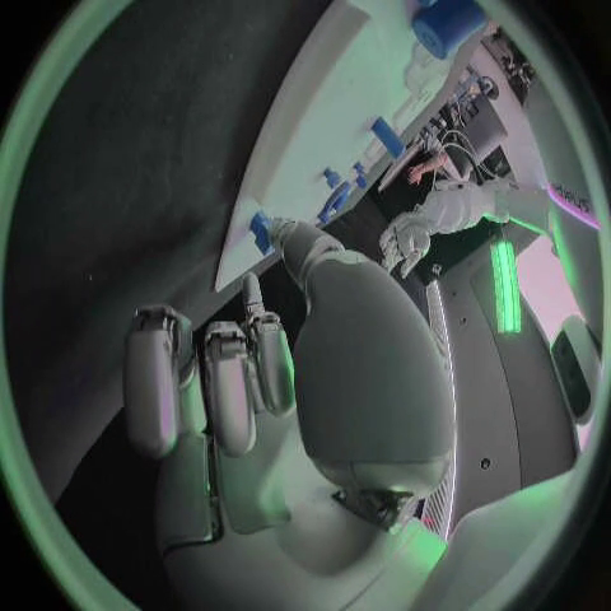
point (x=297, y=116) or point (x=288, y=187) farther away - point (x=288, y=187)
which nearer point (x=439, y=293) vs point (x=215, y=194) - point (x=215, y=194)
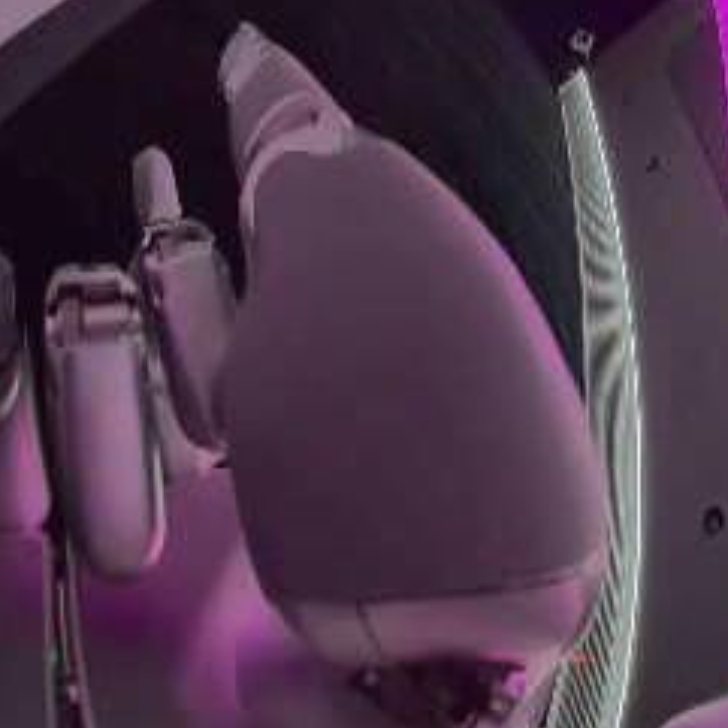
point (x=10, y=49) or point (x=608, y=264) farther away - point (x=608, y=264)
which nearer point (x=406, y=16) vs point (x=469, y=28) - point (x=406, y=16)
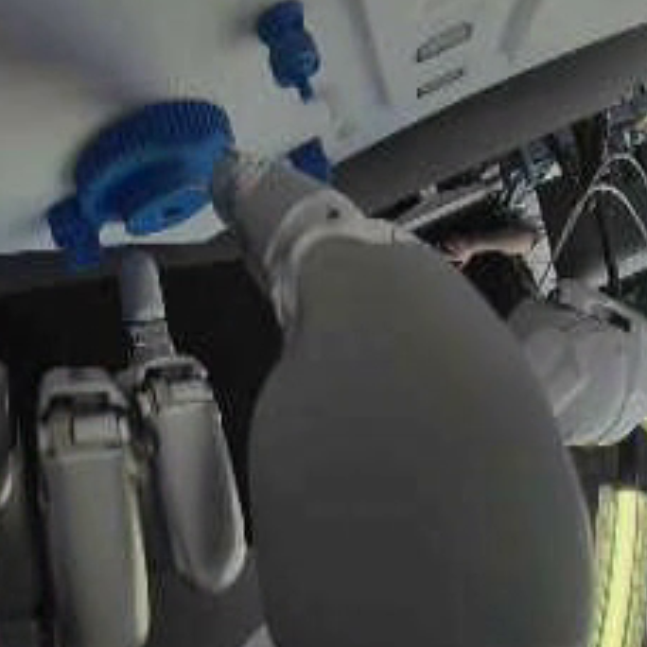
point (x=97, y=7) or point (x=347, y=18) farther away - point (x=347, y=18)
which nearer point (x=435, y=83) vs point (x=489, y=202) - point (x=435, y=83)
